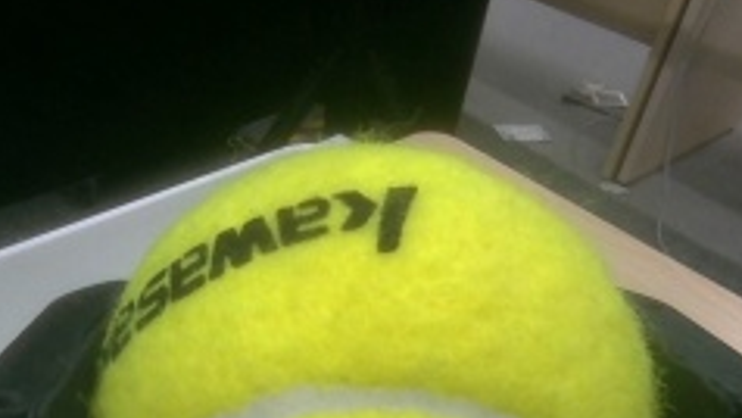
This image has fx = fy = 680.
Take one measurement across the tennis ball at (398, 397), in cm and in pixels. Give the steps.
True size ≈ 5.8 cm
Edges: (95, 397), (653, 397)
Apparent size = 653 - 95 = 558 px
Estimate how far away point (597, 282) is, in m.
0.066
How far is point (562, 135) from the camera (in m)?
1.789
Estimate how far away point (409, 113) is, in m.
1.453
